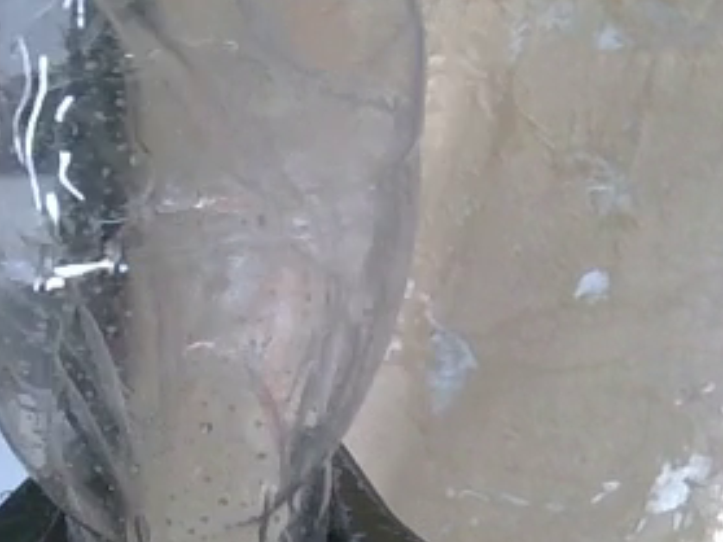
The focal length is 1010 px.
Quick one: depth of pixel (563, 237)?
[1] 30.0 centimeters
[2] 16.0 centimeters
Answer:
[1]
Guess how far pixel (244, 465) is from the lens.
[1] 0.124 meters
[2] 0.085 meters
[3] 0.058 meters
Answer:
[2]
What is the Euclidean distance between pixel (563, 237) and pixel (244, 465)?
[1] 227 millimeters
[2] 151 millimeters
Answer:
[1]
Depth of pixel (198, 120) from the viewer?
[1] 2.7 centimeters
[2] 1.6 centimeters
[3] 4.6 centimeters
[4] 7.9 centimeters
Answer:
[4]
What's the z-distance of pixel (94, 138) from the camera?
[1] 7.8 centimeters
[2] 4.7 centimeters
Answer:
[1]
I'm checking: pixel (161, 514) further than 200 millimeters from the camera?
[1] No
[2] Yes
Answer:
[1]
